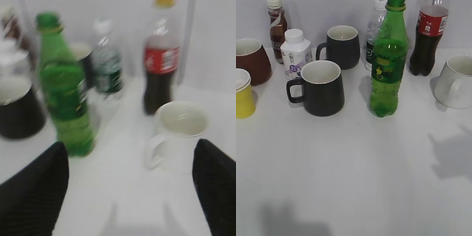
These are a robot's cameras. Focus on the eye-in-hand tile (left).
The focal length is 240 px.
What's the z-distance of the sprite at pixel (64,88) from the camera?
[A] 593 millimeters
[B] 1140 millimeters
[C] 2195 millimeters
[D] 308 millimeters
D
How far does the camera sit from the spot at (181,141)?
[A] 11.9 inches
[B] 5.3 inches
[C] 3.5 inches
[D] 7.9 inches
A
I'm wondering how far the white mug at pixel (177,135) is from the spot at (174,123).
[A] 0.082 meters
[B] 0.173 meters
A
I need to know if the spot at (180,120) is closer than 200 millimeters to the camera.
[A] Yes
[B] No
B
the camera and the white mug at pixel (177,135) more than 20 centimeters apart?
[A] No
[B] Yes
B
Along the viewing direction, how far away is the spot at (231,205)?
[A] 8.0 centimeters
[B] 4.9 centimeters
A
